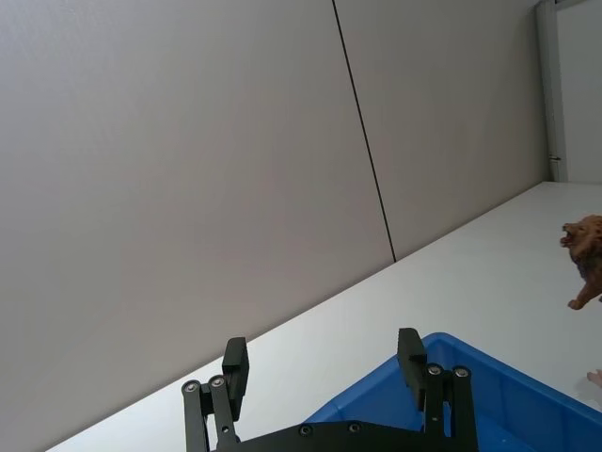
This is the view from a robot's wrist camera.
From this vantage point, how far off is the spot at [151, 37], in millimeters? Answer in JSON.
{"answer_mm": 430}

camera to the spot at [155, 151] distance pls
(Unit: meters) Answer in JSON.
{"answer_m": 0.441}

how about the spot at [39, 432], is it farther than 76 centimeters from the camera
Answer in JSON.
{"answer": false}

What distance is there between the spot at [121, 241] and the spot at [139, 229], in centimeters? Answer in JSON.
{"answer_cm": 2.4}

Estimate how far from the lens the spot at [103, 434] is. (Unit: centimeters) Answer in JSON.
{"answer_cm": 40.9}

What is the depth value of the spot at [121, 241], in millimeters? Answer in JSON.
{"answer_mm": 434}

